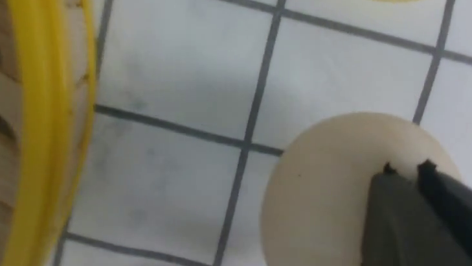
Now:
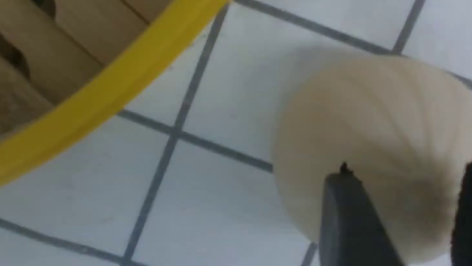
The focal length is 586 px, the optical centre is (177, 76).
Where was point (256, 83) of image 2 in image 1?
out of view
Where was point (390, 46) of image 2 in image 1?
[208, 263]
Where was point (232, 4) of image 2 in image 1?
[62, 243]
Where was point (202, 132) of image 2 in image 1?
out of view
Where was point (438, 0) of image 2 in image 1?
[243, 220]
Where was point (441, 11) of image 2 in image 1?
[248, 228]
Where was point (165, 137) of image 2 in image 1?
out of view
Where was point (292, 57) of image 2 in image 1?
out of view
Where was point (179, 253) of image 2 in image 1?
out of view
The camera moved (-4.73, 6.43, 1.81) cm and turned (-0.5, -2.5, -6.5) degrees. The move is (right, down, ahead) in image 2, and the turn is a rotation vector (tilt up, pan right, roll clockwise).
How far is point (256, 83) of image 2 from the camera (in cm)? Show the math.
Match in image 1: out of view, so can't triangulate
Depth by eye: about 16.2 cm
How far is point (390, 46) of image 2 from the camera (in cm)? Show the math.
Match in image 1: (208, 263)
Lens distortion: small
Corrected for the turn = (208, 263) rotated by (0.5, 2.5, 6.5) degrees = (212, 262)
Shift in y = 262 - 46 = 216 px
Pixels from centre = 262 - 76 = 186 px
Depth = (focal length * move down - pixels from centre * move ahead) / shift = (586 * 6.43 - 186 * 1.81) / 216 = (3767.98 - 336.66) / 216 = 3431.32 / 216 = 15.9 cm
